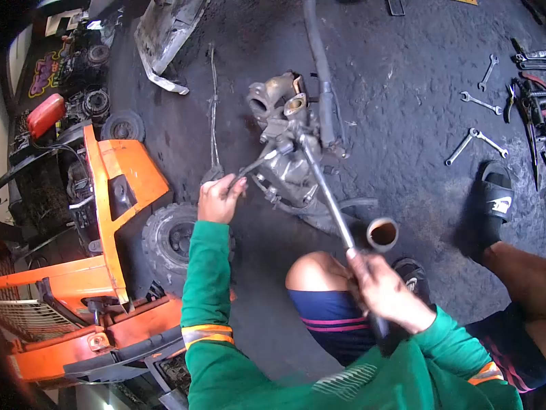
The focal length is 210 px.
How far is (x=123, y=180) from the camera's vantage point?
1031 mm

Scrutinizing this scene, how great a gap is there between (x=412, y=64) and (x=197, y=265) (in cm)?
72.3

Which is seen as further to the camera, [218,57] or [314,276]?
[218,57]

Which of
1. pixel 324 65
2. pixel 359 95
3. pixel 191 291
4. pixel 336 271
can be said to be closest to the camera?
pixel 324 65

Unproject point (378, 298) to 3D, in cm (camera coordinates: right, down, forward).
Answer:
(13.5, 12.3, 23.1)

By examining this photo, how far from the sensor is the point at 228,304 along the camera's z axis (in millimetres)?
400

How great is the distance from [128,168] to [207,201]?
1.114 meters

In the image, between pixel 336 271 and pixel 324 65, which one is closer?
pixel 324 65

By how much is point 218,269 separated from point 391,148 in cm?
53.1

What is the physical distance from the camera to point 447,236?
47.3 centimetres

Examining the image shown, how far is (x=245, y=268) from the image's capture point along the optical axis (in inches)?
46.58

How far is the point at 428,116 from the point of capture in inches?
16.17

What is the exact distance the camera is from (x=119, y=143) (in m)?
1.143

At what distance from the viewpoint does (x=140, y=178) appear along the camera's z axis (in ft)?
3.566

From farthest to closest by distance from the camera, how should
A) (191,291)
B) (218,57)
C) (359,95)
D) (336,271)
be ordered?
1. (218,57)
2. (359,95)
3. (336,271)
4. (191,291)

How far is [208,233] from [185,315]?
0.568 ft

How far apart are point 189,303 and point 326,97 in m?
0.463

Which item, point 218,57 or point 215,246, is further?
point 218,57

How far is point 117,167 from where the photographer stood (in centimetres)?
110.7

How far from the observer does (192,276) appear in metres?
0.381

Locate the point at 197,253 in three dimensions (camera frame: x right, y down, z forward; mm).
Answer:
(-152, 95, 392)

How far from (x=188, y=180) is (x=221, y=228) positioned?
930 millimetres

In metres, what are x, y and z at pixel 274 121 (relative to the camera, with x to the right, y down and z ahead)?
(0.002, -0.180, 0.432)
